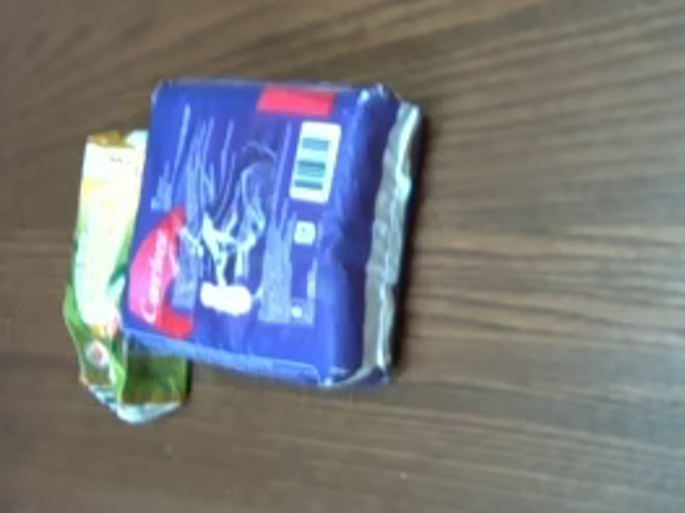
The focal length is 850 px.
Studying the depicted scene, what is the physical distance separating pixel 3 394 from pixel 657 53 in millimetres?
428

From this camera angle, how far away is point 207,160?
0.403 metres

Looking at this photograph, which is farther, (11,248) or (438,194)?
(11,248)

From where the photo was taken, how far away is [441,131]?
40.4cm

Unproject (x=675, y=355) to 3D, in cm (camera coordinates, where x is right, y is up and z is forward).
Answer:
(13.9, -4.1, 33.4)

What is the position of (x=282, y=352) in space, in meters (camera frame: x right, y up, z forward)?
(-0.024, -0.042, 0.376)

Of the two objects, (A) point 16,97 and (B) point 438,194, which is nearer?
(B) point 438,194

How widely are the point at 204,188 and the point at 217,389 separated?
119 mm

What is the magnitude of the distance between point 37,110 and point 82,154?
48 millimetres

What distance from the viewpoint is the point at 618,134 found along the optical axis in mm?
356

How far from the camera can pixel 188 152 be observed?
0.410 m

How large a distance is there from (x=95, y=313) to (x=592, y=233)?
0.256 m

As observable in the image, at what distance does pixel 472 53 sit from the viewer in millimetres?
399

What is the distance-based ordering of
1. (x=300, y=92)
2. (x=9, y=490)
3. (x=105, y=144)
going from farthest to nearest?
(x=9, y=490) → (x=105, y=144) → (x=300, y=92)

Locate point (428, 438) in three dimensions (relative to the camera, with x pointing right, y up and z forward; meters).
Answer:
(0.041, -0.086, 0.395)

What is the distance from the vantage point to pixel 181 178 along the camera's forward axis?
411 millimetres

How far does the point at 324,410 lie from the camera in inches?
16.88

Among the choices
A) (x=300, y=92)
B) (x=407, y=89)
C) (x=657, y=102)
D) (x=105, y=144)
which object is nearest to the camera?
(x=657, y=102)

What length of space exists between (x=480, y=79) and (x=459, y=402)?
151 mm

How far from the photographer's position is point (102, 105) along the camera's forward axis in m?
0.528

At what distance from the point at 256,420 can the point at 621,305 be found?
0.201 meters

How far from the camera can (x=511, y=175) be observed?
38.2 cm

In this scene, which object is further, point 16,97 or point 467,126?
point 16,97
